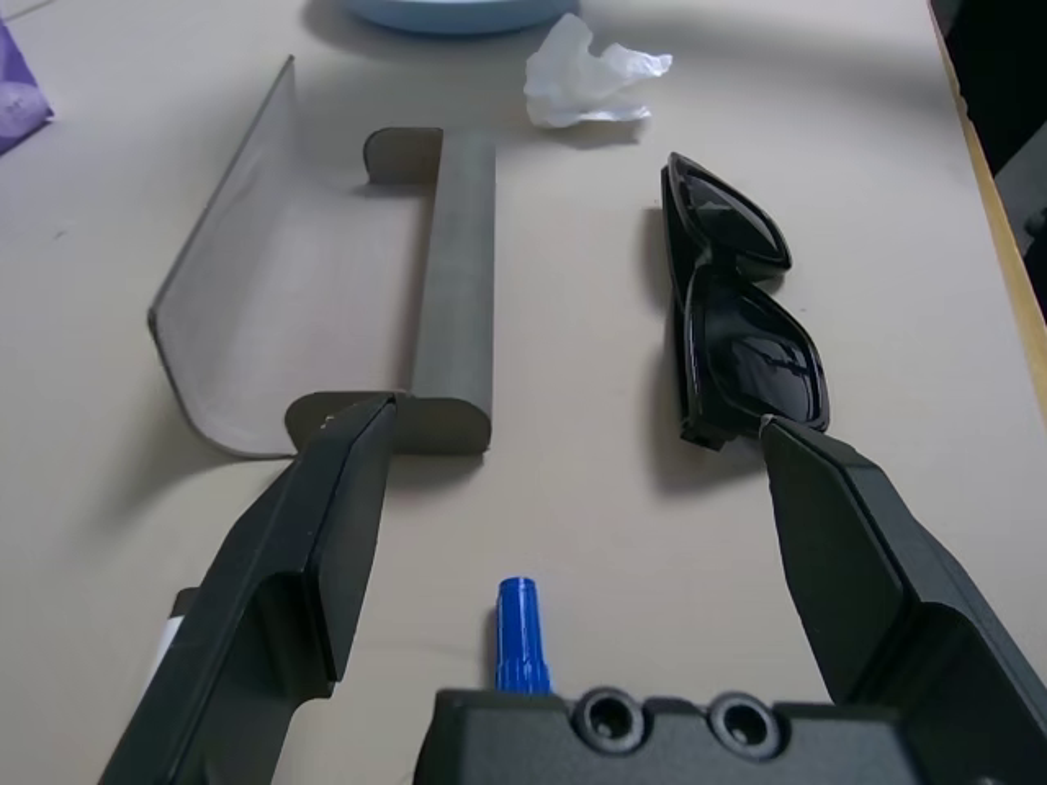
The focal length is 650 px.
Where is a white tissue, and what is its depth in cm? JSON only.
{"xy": [573, 85], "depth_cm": 31.8}
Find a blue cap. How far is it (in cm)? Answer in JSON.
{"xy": [521, 671], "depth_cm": 14.5}
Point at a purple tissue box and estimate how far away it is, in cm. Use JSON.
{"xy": [20, 123], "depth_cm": 31.4}
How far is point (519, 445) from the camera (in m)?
0.20
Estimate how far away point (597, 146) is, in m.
0.32
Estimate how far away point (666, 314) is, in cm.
24.1
